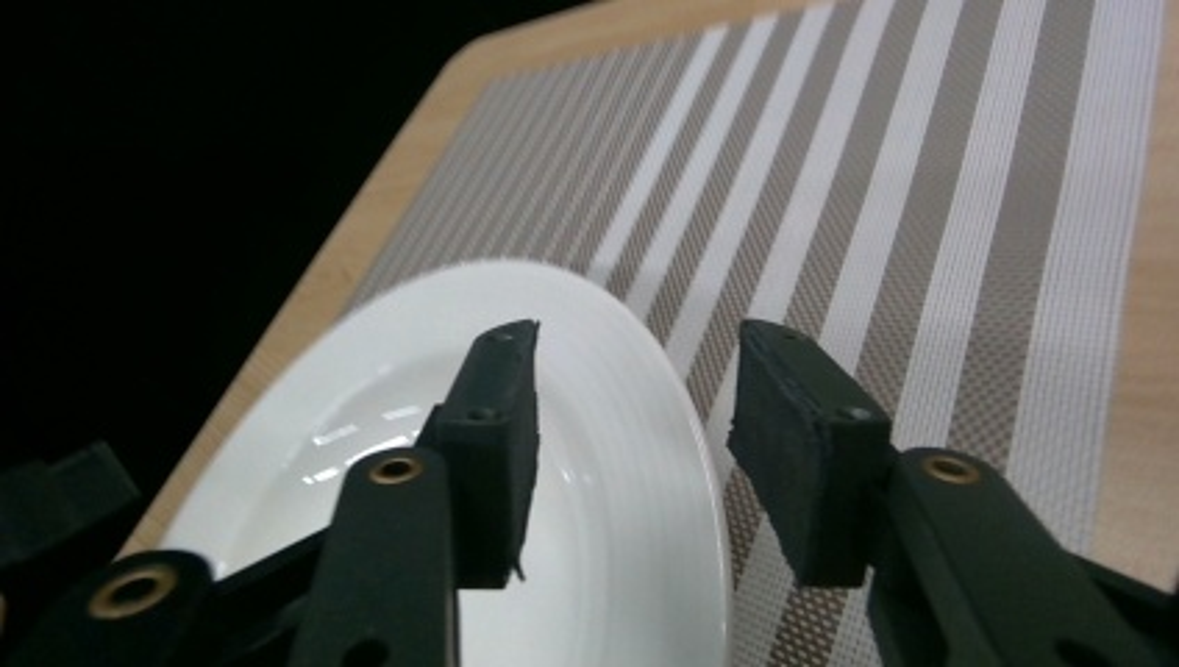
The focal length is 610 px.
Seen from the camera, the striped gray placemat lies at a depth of 163 millimetres.
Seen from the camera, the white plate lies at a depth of 126 millimetres.
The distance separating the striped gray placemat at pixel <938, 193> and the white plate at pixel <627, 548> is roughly 126 millimetres.
